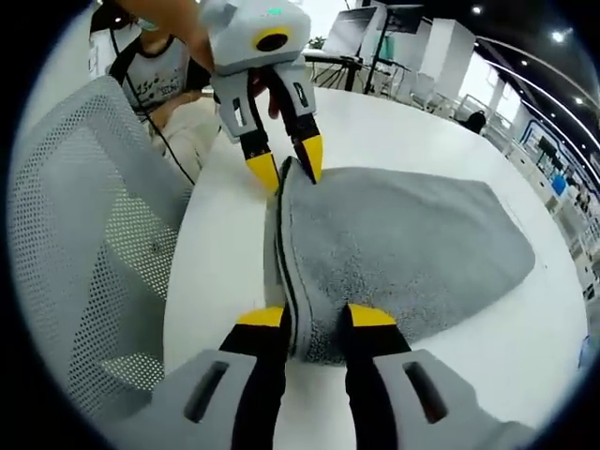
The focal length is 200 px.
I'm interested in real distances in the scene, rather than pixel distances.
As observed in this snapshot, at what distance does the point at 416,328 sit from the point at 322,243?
0.319ft

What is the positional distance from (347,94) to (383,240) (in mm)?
561

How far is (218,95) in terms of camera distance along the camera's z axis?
137 millimetres

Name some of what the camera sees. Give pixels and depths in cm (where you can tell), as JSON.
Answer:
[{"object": "seated person", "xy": [156, 66]}, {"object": "towel", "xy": [402, 234], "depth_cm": 15.2}]

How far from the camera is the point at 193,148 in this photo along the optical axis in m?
0.492

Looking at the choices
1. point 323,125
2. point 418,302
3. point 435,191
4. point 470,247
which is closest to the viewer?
point 418,302

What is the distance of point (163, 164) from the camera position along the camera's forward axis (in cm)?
15.0

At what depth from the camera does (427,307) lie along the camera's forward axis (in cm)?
11.7

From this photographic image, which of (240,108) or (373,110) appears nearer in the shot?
(240,108)

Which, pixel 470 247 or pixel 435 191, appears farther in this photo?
pixel 435 191

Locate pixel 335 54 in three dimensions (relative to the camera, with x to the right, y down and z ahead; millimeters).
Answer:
(91, -570, 508)

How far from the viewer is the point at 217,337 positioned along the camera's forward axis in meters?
0.104

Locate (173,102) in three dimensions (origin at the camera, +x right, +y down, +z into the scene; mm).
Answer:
(-485, -414, 491)

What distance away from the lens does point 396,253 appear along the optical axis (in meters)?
0.140

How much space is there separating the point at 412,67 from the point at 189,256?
5.366m

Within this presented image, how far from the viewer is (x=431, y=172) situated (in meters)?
0.274

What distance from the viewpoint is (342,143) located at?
282 mm

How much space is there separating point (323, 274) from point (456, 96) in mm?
5193
